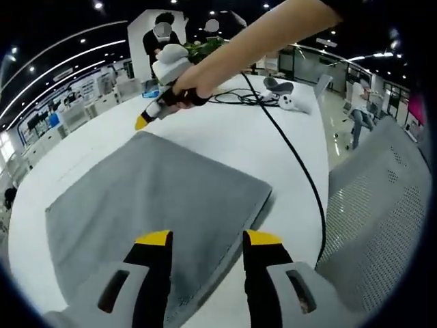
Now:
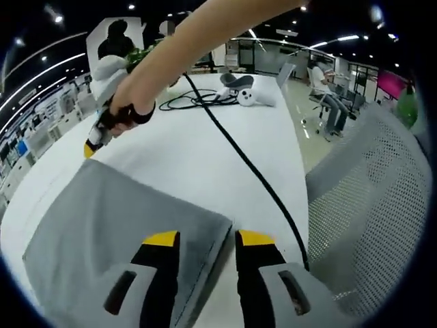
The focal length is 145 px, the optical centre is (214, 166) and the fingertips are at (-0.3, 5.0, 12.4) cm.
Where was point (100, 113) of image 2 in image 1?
[163, 91]
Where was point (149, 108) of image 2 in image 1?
[209, 94]
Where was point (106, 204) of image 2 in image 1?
[163, 169]
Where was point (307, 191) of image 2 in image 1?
[329, 186]
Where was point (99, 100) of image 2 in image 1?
[162, 80]
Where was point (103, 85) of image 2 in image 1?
[167, 69]
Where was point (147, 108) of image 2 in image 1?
[208, 93]
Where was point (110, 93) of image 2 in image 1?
[174, 76]
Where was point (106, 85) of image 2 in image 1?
[171, 68]
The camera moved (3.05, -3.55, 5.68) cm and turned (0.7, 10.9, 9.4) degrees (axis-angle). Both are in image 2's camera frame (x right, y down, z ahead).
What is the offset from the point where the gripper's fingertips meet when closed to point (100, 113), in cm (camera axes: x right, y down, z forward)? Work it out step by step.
Match in image 1: (163, 91)
Lens distortion: too large to triangulate
Estimated depth ≈ 16.7 cm
Right of the camera ≈ -18.1 cm
Down from the camera ≈ -8.4 cm
Offset = (right, down, depth) - fingertips = (-18.1, -8.4, 16.7) - (-0.3, 5.0, 12.4) = (-17.8, -13.4, 4.3) cm
Between the fingers? no
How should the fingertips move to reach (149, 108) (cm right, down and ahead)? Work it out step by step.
Match in image 1: (209, 94)
Lens distortion: too large to triangulate
Estimated depth ≈ 18.0 cm
Right of the camera ≈ -9.2 cm
Down from the camera ≈ -8.1 cm
Offset = (right, down, depth) - fingertips = (-9.2, -8.1, 18.0) - (-0.3, 5.0, 12.4) = (-8.9, -13.1, 5.6) cm
Between the fingers? no
